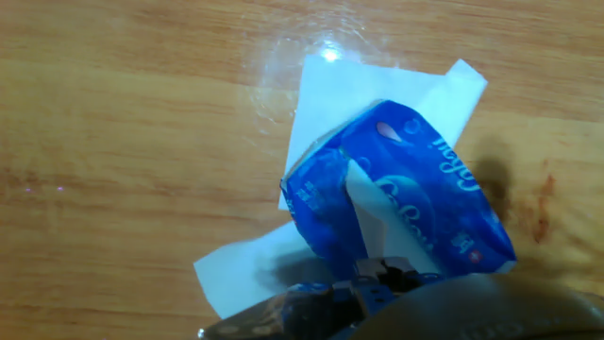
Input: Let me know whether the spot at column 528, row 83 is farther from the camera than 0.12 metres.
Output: Yes
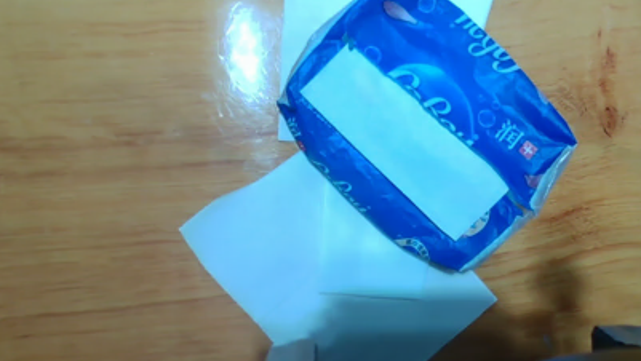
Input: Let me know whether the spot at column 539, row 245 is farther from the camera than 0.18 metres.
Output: Yes
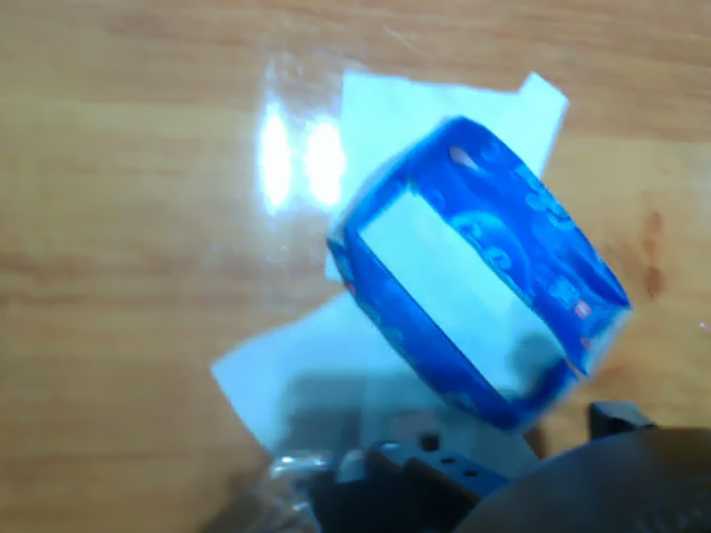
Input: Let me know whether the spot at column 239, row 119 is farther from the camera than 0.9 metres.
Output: No
